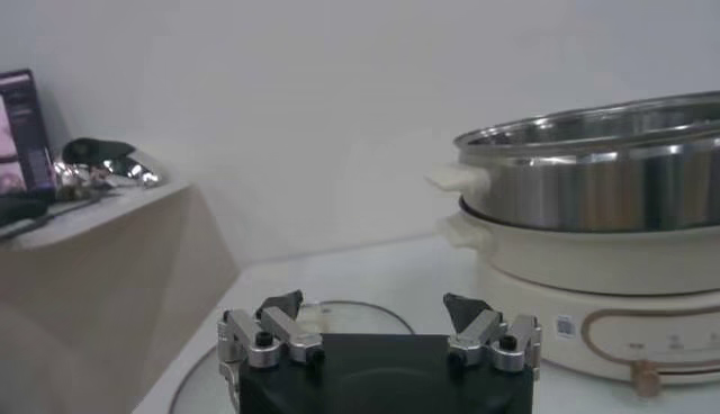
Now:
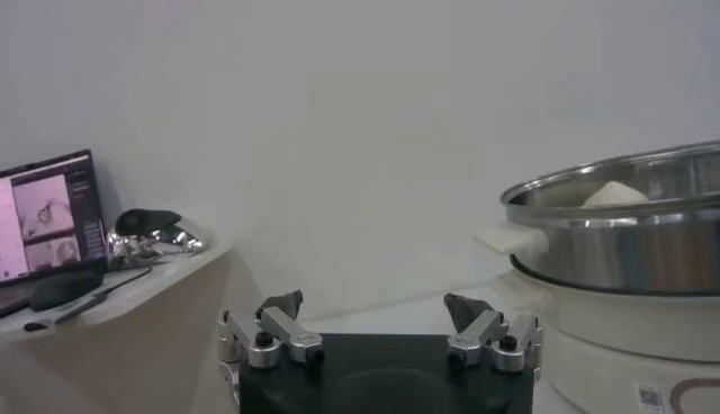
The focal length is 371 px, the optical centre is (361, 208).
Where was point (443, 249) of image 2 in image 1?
[405, 196]
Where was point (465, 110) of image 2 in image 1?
[436, 55]
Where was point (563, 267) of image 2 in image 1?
[504, 206]
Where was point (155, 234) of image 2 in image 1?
[107, 165]
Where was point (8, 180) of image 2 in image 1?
out of view
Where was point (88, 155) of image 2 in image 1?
[28, 76]
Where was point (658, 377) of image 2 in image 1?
[574, 309]
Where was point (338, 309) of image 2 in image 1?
[298, 251]
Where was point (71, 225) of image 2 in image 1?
[13, 151]
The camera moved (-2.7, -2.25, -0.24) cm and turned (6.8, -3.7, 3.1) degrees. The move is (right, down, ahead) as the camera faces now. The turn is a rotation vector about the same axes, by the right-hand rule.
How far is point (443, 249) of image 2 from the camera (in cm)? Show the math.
Same point in image 1: (405, 196)
Lens distortion: small
Without the rotation = (405, 196) rotated by (-6.8, 3.7, -3.1) degrees = (430, 237)
Parallax in x = 430 - 443 = -13 px
Pixels from centre = 430 - 361 = 69 px
Depth = (focal length * move right - pixels from centre * move ahead) / parallax = (371 * (-2.7) - 69 * (-0.24)) / (-13) = (-1001.7 - (-16.56)) / (-13) = -985.14 / (-13) = 75.8 cm
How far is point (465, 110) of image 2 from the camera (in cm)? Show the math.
Same point in image 1: (436, 55)
Lens distortion: small
Without the rotation = (436, 55) rotated by (-6.8, 3.7, -3.1) degrees = (451, 98)
Parallax in x = 451 - 465 = -14 px
Pixels from centre = 451 - 361 = 90 px
Depth = (focal length * move right - pixels from centre * move ahead) / parallax = (371 * (-2.7) - 90 * (-0.24)) / (-14) = (-1001.7 - (-21.6)) / (-14) = -980.1 / (-14) = 70.0 cm
